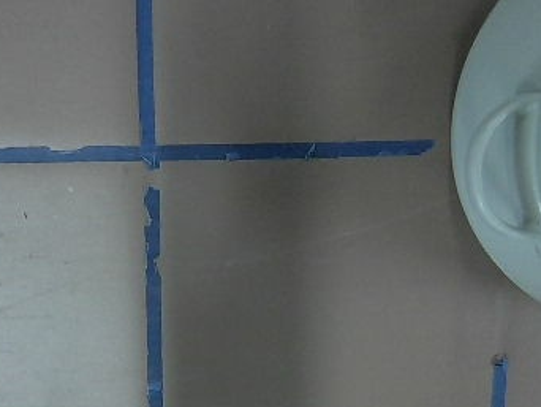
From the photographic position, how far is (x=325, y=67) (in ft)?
1.560

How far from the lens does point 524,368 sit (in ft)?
1.718

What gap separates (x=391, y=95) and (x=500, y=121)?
114 mm

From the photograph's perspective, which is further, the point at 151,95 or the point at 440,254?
the point at 440,254

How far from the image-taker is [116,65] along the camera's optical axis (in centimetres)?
45.2

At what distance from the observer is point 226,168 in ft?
1.545

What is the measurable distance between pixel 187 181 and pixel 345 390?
180mm

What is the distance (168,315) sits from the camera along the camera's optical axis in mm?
474

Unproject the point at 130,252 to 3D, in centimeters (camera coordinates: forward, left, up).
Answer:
(46.5, 9.0, -3.1)

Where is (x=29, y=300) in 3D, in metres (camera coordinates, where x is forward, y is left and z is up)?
(0.456, 0.155, -0.062)

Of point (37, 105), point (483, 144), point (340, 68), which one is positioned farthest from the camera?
point (340, 68)

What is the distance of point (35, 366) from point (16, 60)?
0.195 metres

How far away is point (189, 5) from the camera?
0.456m

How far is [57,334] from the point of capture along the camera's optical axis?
0.462 m

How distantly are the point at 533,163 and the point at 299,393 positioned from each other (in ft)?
0.709

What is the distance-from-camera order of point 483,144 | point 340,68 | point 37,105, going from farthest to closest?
point 340,68
point 37,105
point 483,144

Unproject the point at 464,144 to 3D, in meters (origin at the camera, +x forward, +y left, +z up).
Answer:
(0.455, -0.114, 0.034)

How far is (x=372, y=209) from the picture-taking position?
0.492m

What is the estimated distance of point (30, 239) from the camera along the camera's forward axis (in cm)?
45.3

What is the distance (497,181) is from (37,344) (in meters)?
0.296

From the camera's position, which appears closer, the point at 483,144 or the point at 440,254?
the point at 483,144

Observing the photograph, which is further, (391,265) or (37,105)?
(391,265)

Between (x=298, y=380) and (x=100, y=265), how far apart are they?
0.510ft
